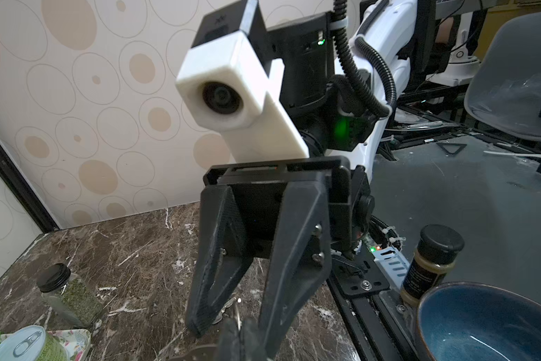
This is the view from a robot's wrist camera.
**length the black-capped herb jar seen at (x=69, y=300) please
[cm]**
11.4 cm.

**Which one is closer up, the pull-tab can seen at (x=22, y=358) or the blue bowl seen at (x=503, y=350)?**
The blue bowl.

